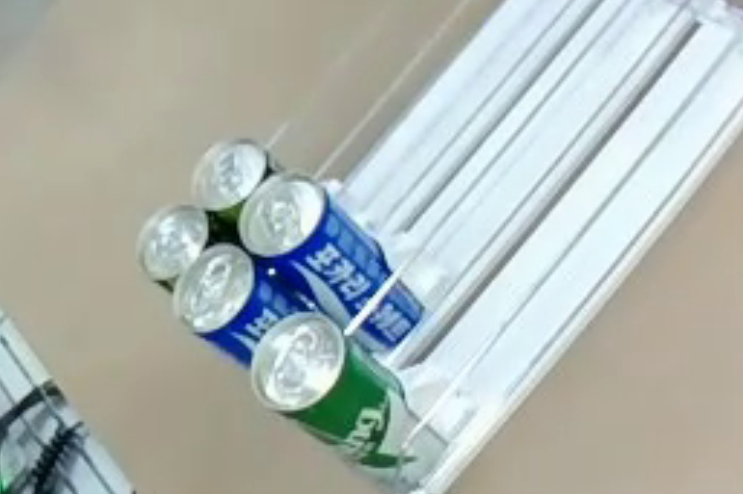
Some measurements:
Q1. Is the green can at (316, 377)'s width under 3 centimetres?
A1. No

